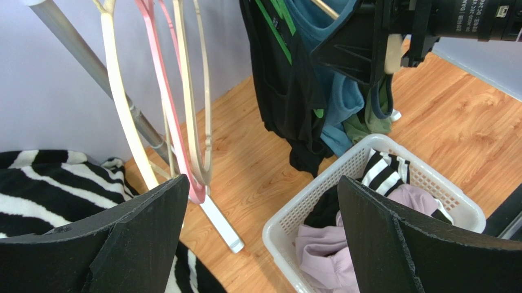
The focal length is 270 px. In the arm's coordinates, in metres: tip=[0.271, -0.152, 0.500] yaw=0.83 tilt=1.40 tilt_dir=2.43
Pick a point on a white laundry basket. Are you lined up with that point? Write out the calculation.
White laundry basket: pixel (279, 231)
Spot straight below the gripper: (299, 266)
Offset right in the image ≈ -0.037 m
Offset up in the image ≈ 0.068 m
Image right, in the arm's axes = (cos(yaw), sin(yaw)) = (cos(0.83), sin(0.83)) = (0.675, 0.738)
Image up, in the arm's axes = (-sin(yaw), cos(yaw)) = (-0.738, 0.675)
Move = offset right · image right + offset up · image up = -0.037 · (0.675, 0.738) + 0.068 · (-0.738, 0.675) = (-0.075, 0.019) m
New position = tip + move = (0.271, -0.152) + (-0.075, 0.019) = (0.196, -0.133) m
Distance to move = √((-0.075)² + 0.019²) = 0.077 m
Lined up (within 0.02 m)? 0.077 ≥ 0.02, so no
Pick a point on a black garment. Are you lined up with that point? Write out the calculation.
Black garment: pixel (292, 114)
Spot straight below the gripper: (299, 266)
Offset right in the image ≈ 0.008 m (as if seen from straight overhead; perspective puts the point's pixel left of the landing spot)
Offset up in the image ≈ 0.233 m
Image right, in the arm's axes = (cos(yaw), sin(yaw)) = (cos(0.83), sin(0.83)) = (0.675, 0.738)
Image up, in the arm's axes = (-sin(yaw), cos(yaw)) = (-0.738, 0.675)
Move = offset right · image right + offset up · image up = 0.008 · (0.675, 0.738) + 0.233 · (-0.738, 0.675) = (-0.167, 0.163) m
New position = tip + move = (0.271, -0.152) + (-0.167, 0.163) = (0.104, 0.011) m
Distance to move = √((-0.167)² + 0.163²) = 0.233 m
Lined up (within 0.02 m)? 0.233 ≥ 0.02, so no
